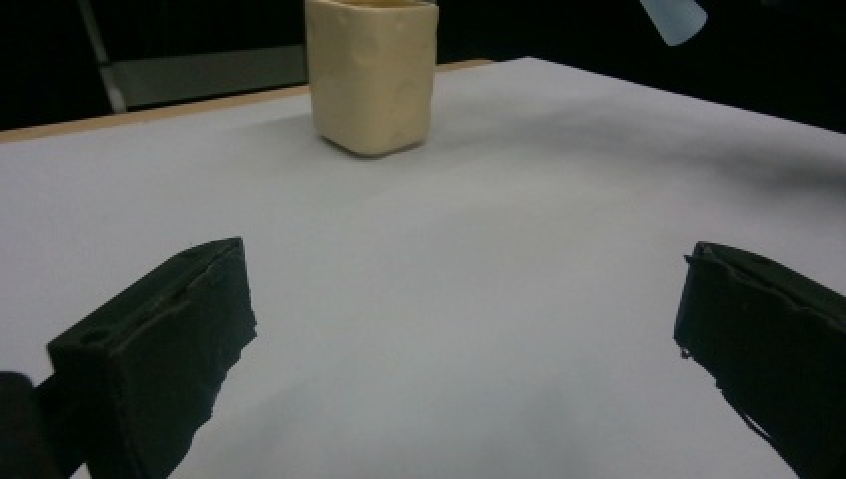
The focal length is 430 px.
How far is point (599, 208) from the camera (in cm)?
31.3
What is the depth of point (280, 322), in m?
0.202
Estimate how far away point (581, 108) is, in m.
0.512
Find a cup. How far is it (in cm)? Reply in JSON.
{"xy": [372, 40], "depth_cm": 30.5}
